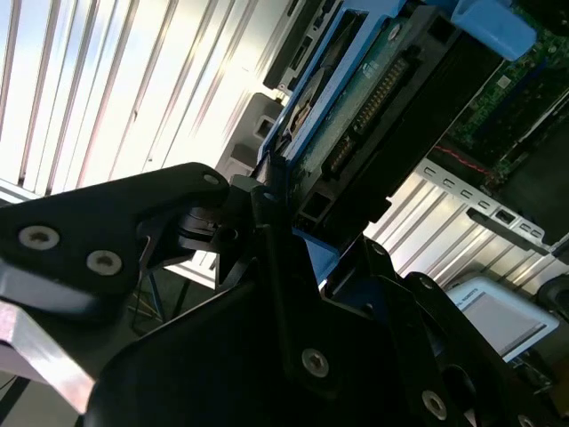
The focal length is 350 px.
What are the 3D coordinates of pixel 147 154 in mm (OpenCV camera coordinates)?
(-194, -80, 501)

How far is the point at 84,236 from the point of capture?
0.074 meters

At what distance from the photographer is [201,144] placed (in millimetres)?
490

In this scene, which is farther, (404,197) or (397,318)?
(404,197)

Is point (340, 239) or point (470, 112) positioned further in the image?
point (470, 112)

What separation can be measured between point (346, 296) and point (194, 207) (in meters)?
0.058

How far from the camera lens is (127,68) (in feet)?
1.443

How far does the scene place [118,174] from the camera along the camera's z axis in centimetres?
51.9

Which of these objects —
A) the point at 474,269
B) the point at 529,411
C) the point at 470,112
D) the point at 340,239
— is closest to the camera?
the point at 529,411

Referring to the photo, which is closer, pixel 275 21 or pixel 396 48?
pixel 396 48

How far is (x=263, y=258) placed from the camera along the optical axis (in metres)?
0.092

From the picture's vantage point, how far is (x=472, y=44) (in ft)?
0.325

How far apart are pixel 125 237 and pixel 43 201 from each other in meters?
0.020

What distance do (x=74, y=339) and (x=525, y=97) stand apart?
48.5cm

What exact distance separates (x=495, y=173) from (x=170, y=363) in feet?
1.730

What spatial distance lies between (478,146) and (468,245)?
0.199 metres

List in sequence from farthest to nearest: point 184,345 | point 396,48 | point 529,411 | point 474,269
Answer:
point 474,269, point 396,48, point 529,411, point 184,345

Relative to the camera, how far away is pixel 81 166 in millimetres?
513

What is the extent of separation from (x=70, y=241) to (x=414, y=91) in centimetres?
10.1

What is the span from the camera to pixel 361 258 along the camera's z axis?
125mm

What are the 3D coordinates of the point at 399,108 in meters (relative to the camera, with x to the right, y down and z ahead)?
(0.037, -0.032, 0.111)

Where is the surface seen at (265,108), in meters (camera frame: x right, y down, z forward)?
(-0.023, -0.129, 0.447)

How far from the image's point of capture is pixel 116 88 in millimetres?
453
